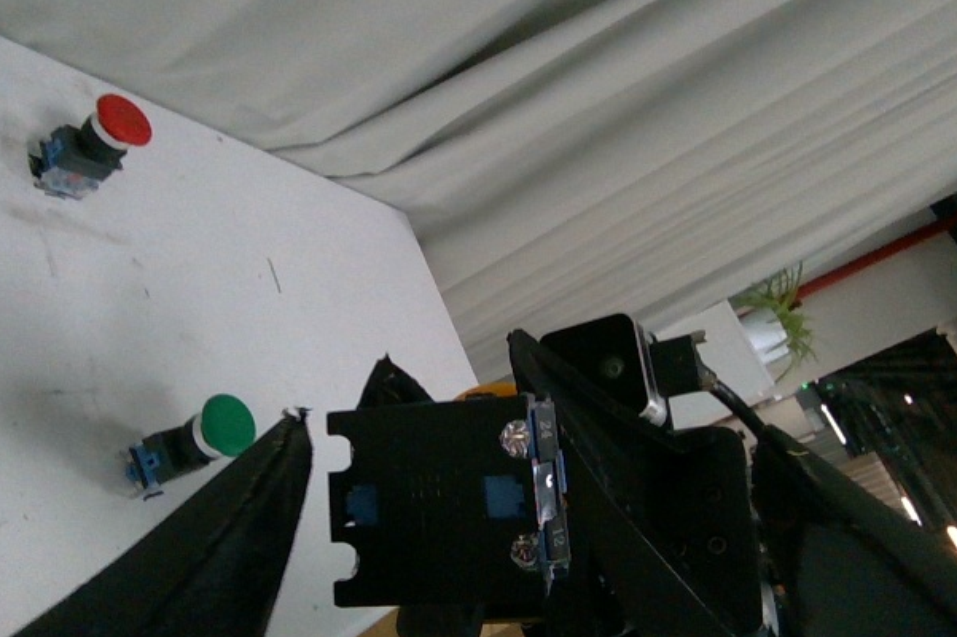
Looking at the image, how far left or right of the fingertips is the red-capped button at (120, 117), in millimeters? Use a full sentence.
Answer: To be in line with the red-capped button at (120, 117), the fingertips should slide 231 mm to the left.
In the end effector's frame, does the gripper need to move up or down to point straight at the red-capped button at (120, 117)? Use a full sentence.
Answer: In the gripper's own frame, the vertical direction toward the red-capped button at (120, 117) is down.
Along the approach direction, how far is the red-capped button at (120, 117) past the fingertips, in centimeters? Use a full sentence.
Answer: Moving straight along its axis, the tool tip reaches the level of the red-capped button at (120, 117) after 32.9 cm.
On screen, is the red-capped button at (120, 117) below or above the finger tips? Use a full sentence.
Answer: In the 2D image, the red-capped button at (120, 117) is above the finger tips.
